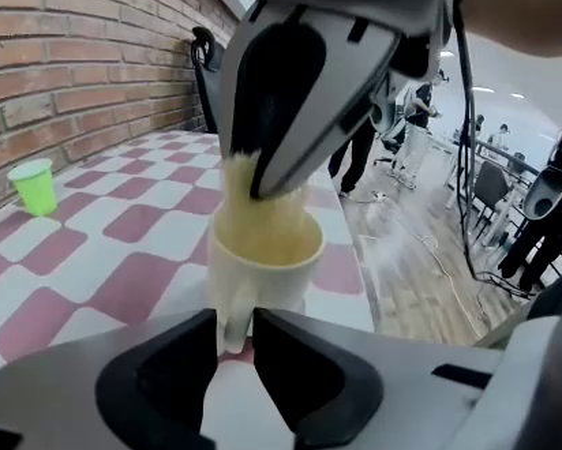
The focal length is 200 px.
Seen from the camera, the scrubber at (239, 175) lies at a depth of 107 mm.
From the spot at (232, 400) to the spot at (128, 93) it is 755 mm.
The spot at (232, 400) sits 124 mm from the camera.
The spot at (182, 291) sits 186 mm from the camera.
